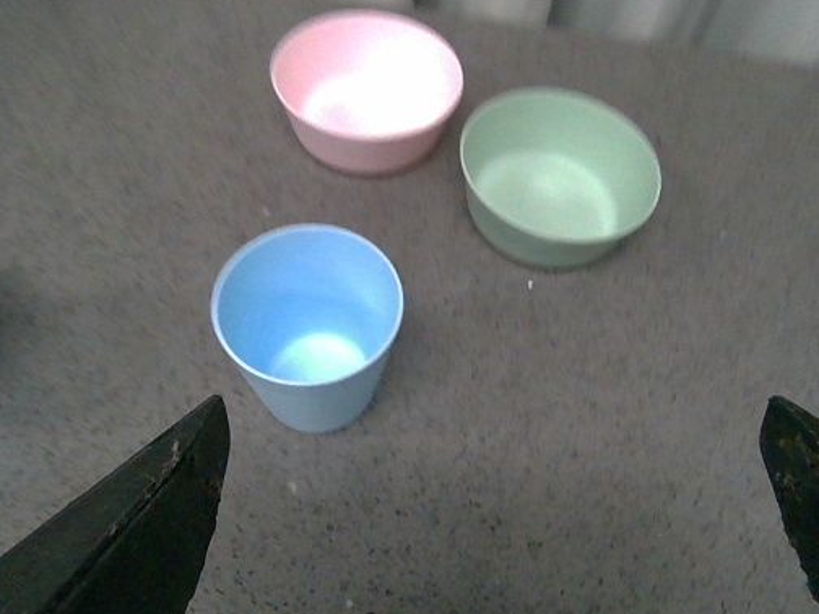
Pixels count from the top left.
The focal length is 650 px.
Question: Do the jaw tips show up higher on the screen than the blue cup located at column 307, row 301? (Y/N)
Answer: N.

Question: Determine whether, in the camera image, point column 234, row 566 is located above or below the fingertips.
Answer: In the camera image, point column 234, row 566 is below the fingertips.

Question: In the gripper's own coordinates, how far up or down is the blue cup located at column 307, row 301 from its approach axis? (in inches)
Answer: Move the gripper 4.1 in down.

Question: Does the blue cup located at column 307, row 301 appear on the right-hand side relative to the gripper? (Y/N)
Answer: N

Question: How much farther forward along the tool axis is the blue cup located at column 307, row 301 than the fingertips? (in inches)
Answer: Still 7.6 in.

